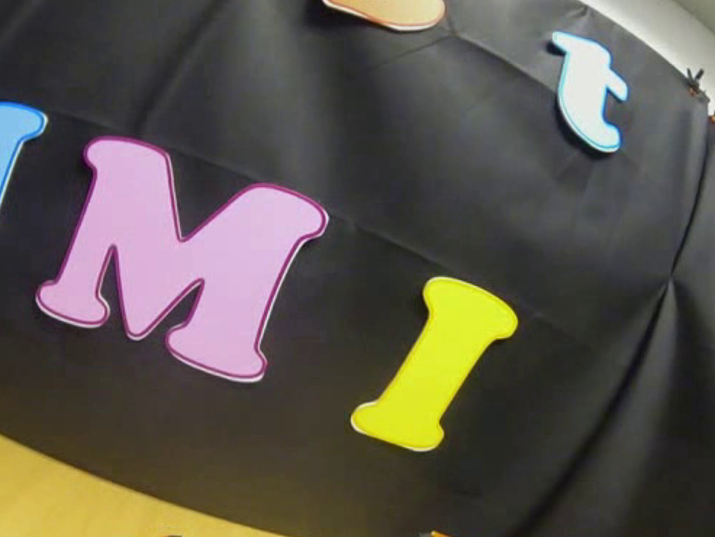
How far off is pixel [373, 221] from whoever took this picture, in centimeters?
64.8 cm

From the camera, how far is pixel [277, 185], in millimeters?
619 mm

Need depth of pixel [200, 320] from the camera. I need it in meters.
0.603 m

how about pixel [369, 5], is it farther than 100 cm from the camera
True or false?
false

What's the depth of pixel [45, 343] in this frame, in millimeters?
562 mm

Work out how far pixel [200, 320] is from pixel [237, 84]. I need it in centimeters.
38.8 cm

